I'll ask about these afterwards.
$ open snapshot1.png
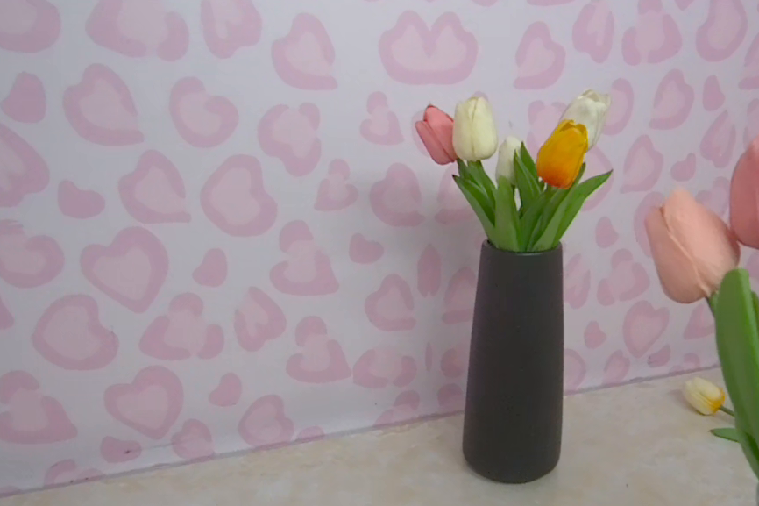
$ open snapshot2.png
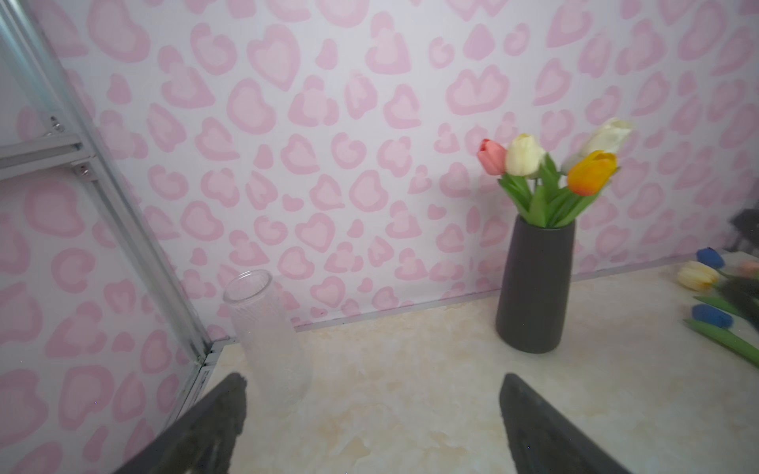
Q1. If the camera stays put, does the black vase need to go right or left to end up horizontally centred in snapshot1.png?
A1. left

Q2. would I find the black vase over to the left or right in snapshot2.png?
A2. right

